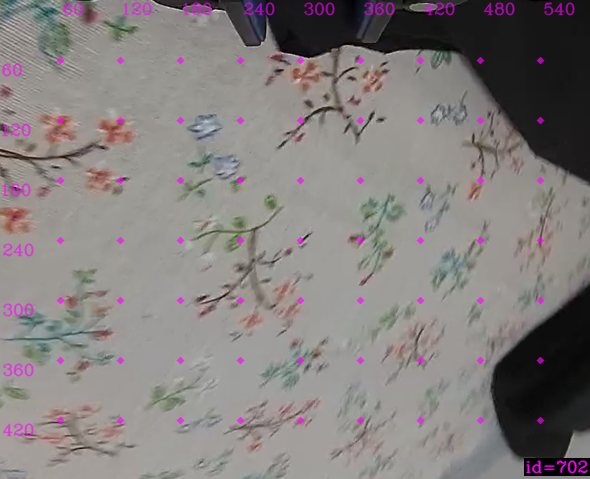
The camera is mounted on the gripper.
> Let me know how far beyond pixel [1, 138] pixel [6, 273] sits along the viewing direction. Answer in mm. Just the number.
26
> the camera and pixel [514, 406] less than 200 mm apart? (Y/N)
N
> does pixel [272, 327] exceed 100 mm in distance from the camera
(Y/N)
Y
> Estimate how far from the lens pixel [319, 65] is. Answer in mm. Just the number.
168
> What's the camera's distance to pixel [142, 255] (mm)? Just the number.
183
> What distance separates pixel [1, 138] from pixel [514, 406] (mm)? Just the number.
454
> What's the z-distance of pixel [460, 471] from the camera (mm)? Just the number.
565
